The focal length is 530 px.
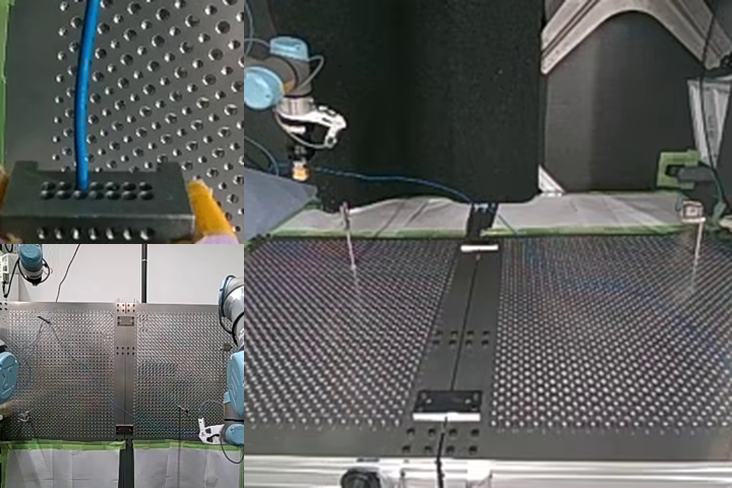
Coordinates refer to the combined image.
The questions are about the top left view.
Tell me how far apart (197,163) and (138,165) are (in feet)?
0.159

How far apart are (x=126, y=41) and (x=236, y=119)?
0.318 feet

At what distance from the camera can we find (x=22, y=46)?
0.405 m

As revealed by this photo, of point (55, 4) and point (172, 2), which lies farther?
point (55, 4)

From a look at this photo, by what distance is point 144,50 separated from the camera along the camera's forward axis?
15.08 inches

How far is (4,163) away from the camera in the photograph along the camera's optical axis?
482 millimetres

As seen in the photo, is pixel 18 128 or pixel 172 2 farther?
pixel 18 128

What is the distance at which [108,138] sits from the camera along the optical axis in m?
0.430

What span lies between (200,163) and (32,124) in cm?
14.2

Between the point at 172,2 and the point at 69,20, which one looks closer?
the point at 172,2

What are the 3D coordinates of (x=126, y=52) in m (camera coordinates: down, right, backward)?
(-0.050, 0.003, -0.383)

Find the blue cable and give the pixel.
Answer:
(89, 50)

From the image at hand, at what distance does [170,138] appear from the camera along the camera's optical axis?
41.9 centimetres

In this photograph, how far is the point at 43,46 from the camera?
1.312 ft

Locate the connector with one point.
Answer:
[94,197]

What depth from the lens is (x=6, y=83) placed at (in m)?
0.429

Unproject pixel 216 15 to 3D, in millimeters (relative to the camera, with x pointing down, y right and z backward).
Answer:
(-70, 61, -350)

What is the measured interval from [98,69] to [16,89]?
76 mm

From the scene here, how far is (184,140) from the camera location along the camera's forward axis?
0.412 metres
